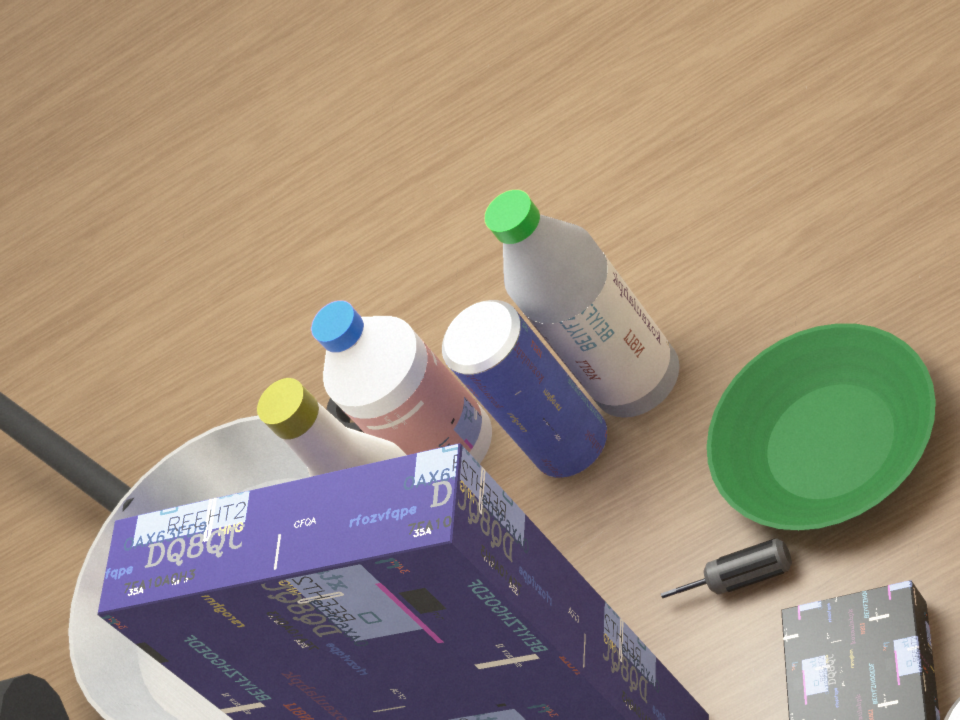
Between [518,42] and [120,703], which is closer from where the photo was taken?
[120,703]

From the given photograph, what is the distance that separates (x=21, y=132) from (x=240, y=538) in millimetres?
918

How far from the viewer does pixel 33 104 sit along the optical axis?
1.904m

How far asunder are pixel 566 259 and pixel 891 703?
0.323m

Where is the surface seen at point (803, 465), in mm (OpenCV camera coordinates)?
(194, 63, 1309)

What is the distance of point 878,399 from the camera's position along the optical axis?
51.54 inches

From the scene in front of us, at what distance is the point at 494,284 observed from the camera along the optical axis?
1519 millimetres

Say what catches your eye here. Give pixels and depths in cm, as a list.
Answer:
- screwdriver (742, 568): 126.9 cm
- can (524, 388): 131.8 cm

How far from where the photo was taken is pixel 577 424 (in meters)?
1.361

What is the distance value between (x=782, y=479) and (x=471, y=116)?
0.447 meters

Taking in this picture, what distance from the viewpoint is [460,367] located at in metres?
1.305

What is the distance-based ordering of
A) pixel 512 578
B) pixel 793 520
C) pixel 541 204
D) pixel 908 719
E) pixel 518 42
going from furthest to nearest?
pixel 518 42 → pixel 541 204 → pixel 793 520 → pixel 908 719 → pixel 512 578

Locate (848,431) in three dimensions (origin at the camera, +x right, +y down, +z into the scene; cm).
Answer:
(22.1, 4.3, 130.7)

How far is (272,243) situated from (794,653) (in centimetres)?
60.7

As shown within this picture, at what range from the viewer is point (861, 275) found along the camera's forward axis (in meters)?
1.372

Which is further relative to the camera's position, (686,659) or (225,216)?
(225,216)

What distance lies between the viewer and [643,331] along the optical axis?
1.358 m

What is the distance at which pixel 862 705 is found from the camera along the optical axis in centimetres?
117.5
